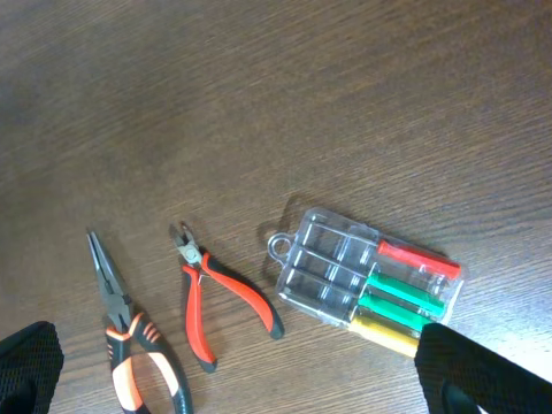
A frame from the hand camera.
1. does the pliers at (133, 327) fall within 0.1 meters of gripper tips
Return JSON.
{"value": false}
